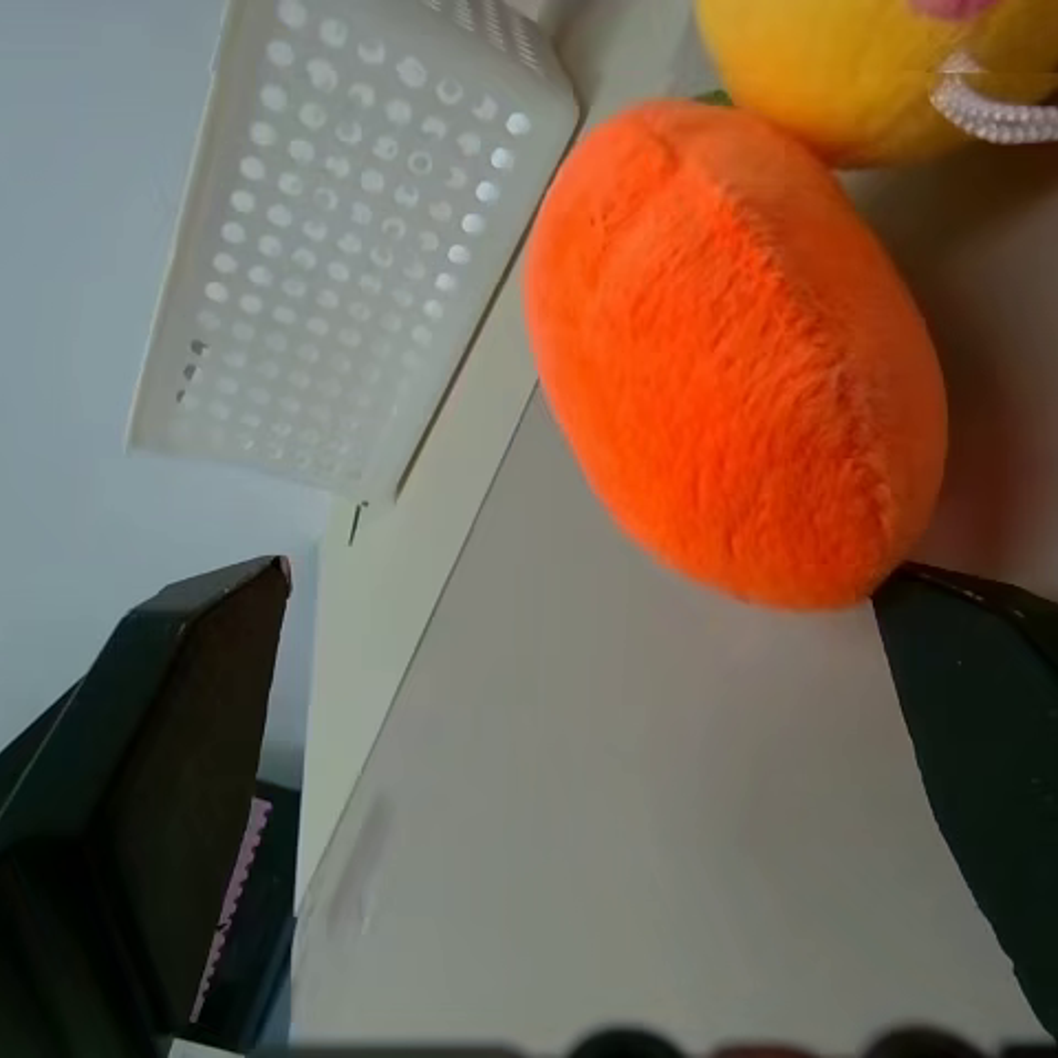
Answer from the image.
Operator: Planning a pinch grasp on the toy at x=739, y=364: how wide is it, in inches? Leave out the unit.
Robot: 1.8
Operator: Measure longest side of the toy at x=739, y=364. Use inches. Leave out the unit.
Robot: 2.6
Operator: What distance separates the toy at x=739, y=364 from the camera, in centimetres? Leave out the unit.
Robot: 9.3
